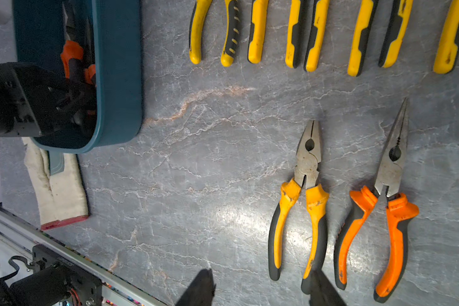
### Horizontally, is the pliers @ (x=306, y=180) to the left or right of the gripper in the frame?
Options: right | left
right

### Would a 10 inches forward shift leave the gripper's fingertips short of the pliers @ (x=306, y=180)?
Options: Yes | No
No

